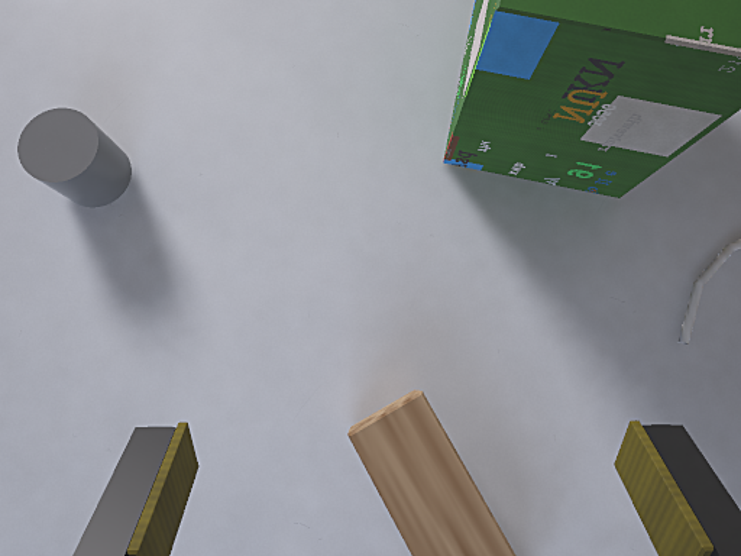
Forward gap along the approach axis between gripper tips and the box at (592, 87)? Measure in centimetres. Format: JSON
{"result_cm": 8.3}
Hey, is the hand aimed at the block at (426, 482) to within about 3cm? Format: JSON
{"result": false}
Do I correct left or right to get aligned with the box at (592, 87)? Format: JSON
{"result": "right"}
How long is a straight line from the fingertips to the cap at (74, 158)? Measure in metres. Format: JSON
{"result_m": 0.171}
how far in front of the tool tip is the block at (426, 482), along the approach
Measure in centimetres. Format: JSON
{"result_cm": 2.9}
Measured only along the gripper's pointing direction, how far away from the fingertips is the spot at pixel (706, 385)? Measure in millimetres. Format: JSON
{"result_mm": 76}
